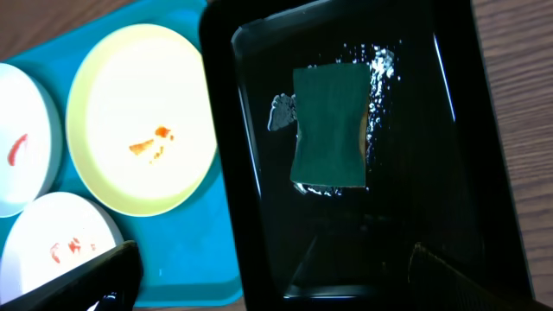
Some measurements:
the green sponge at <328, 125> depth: 0.21 metres
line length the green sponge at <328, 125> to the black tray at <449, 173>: 0.10 metres
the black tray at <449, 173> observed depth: 0.21 metres
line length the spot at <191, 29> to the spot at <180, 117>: 0.09 metres
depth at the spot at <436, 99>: 0.21 metres
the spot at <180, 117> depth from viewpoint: 0.27 metres
